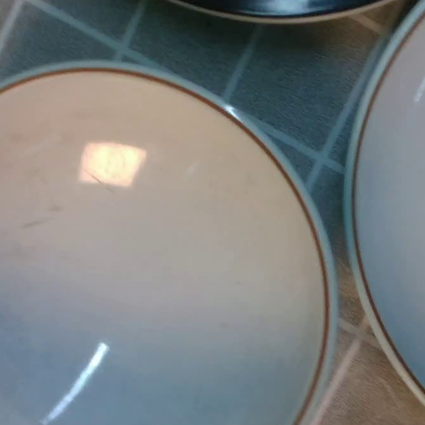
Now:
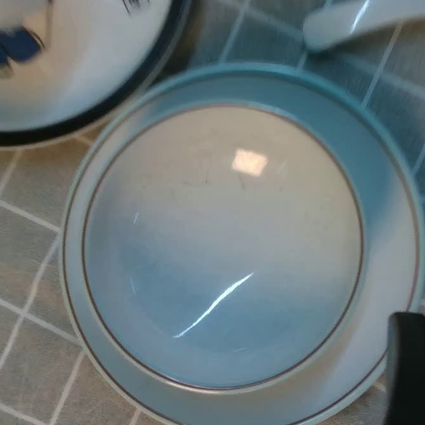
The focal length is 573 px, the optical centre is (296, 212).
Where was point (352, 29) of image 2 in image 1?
out of view
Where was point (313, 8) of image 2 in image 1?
out of view
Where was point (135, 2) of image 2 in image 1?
out of view
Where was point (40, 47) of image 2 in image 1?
out of view
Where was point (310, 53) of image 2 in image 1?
out of view
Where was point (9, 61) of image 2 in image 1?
out of view
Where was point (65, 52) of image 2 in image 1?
out of view
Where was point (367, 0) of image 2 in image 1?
out of view
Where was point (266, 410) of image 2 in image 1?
out of view
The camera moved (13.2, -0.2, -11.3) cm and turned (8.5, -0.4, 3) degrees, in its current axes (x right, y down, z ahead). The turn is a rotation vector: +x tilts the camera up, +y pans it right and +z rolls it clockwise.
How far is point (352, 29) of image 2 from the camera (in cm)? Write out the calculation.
Match in image 1: out of view, so can't triangulate
Estimated depth ≈ 29.2 cm
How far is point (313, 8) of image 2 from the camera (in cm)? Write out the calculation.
Match in image 1: out of view, so can't triangulate
Estimated depth ≈ 30.6 cm
